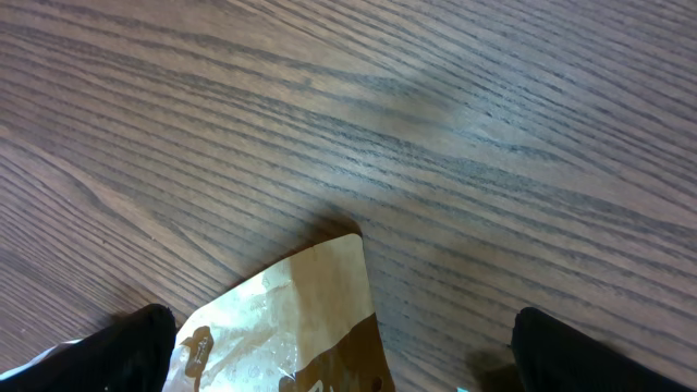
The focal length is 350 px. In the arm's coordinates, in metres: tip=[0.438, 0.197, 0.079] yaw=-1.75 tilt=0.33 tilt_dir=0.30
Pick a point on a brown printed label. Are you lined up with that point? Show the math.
Brown printed label: at (346, 369)
Where the gripper would land: (372, 242)
Offset right in the image ≈ -0.008 m
Offset up in the image ≈ -0.050 m
Image right, in the arm's axes = (cos(yaw), sin(yaw)) = (cos(-1.75), sin(-1.75)) = (-0.178, -0.984)
Image up, in the arm's axes = (-sin(yaw), cos(yaw)) = (0.984, -0.178)
Move = offset right × image right + offset up × image up = -0.008 × (-0.178, -0.984) + (-0.050) × (0.984, -0.178) = (-0.048, 0.017) m
Target = tip + move = (0.438, 0.197) + (-0.048, 0.017) = (0.390, 0.214) m
Distance to move = √((-0.048)² + 0.017²) = 0.051 m
Lined up (within 0.02 m)? 0.051 ≥ 0.02, so no
